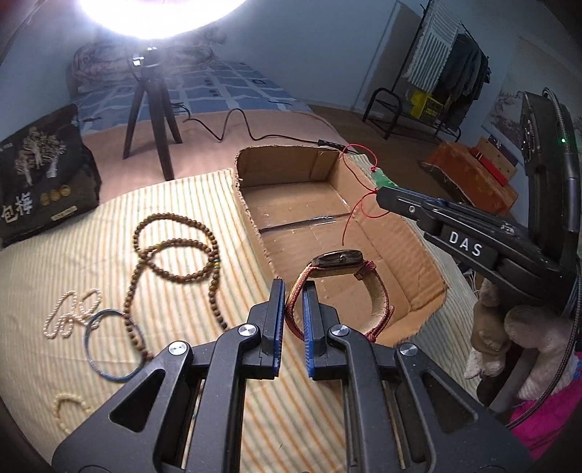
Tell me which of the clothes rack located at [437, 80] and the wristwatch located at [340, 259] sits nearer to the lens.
the wristwatch
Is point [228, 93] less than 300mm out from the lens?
nope
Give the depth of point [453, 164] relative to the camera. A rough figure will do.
about 1204mm
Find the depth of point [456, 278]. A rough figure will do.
about 309mm
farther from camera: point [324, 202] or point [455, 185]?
point [455, 185]
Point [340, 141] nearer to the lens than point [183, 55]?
yep
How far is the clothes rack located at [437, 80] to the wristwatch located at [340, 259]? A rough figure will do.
about 2273mm
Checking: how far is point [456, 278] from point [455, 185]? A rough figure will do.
about 1316mm
